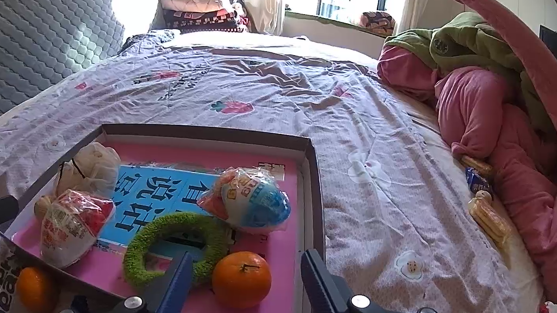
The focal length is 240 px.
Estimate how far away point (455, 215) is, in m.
0.213
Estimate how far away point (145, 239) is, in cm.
16.6
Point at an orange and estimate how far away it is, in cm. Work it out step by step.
Pixel: (241, 278)
Edges: (211, 279), (271, 279)
Size in the image = 271 − 211 = 60 px
Real size ≈ 3.7 cm
Distance from the camera = focal length × real size / size in the image = 240 × 3.7 / 60 = 14.8 cm
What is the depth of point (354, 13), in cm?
207.5
